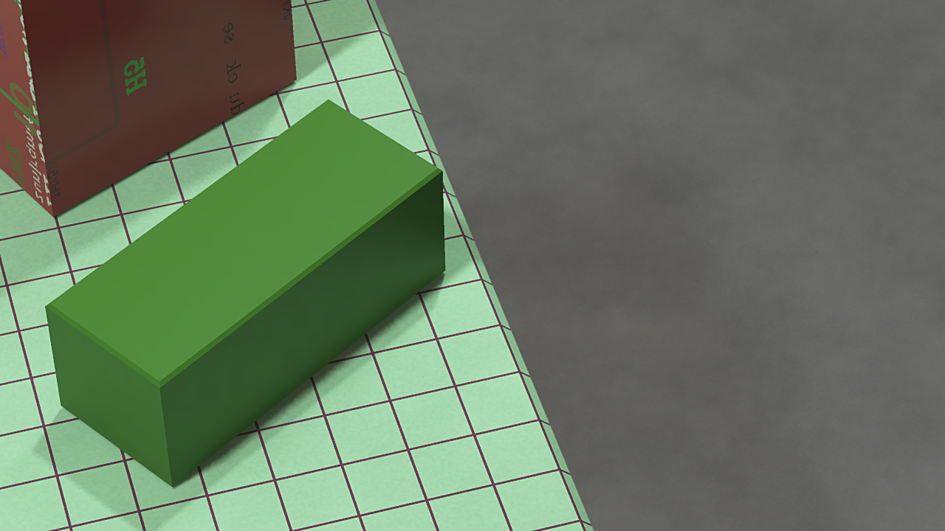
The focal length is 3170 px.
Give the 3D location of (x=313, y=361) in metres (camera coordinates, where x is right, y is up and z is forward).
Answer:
(-0.029, -0.018, 0.578)

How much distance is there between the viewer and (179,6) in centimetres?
60.0

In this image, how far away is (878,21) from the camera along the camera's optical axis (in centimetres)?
166.4

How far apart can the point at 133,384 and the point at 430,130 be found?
3.493ft

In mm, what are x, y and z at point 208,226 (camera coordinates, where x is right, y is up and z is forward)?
(-47, 7, 570)

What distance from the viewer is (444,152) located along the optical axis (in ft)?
5.25

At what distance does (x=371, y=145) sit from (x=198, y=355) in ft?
0.20

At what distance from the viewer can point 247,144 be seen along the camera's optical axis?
625mm

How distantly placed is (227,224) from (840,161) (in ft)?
3.44

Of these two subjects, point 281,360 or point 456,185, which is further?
point 456,185

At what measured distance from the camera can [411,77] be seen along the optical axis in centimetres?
163.8

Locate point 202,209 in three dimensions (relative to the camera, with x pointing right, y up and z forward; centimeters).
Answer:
(-4.9, 1.0, 57.3)

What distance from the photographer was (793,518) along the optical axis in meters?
1.43

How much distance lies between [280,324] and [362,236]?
0.073 ft

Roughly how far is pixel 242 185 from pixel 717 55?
1.09 meters

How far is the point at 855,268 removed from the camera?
1538 millimetres

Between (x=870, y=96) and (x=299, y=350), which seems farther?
(x=870, y=96)

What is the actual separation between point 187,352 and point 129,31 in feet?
0.25

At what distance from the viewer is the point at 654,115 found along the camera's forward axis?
161.6cm

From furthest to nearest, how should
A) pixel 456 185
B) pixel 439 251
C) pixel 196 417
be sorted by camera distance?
pixel 456 185, pixel 439 251, pixel 196 417

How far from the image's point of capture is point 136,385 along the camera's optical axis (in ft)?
1.80

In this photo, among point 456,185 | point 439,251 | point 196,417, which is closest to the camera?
point 196,417
